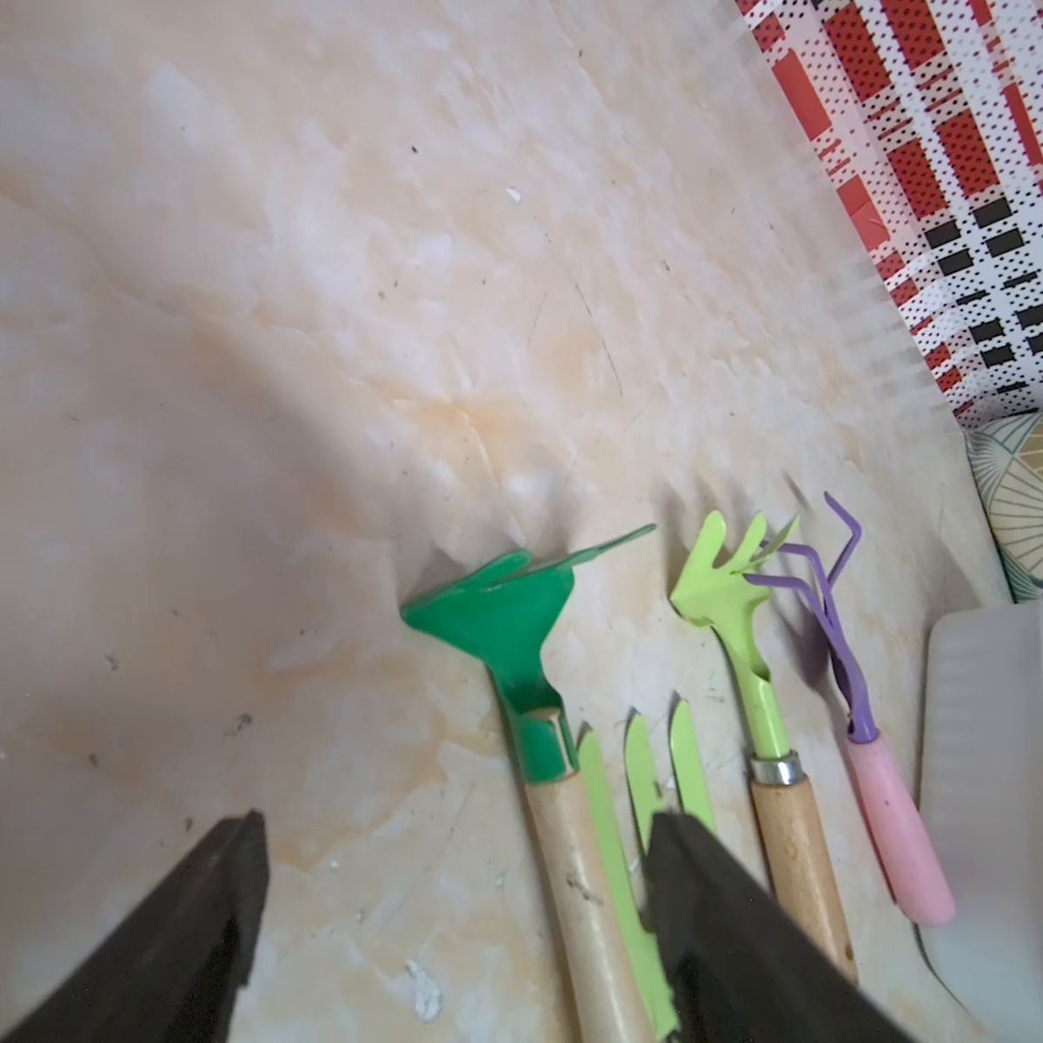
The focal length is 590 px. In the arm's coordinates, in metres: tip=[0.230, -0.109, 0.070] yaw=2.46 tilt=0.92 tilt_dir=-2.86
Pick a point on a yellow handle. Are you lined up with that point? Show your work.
Yellow handle: at (598, 961)
Spot straight below the gripper: (299, 787)
Error right in the picture: about 0.081 m
Error up in the picture: about -0.048 m
Picture right, in the arm's axes = (cos(yaw), sin(yaw)) = (cos(2.46), sin(2.46)) = (-0.777, 0.630)
Picture up, in the arm's axes = (-sin(yaw), cos(yaw)) = (-0.630, -0.777)
Move = error right * picture right + error up * picture up = 0.081 * (-0.777, 0.630) + (-0.048) * (-0.630, -0.777) = (-0.033, 0.088) m
New position = tip + move = (0.230, -0.109) + (-0.033, 0.088) = (0.197, -0.021) m
Length of the move = sqrt((-0.033)^2 + 0.088^2) = 0.094 m
Lined up (within 0.02 m)? 0.094 >= 0.02, so no
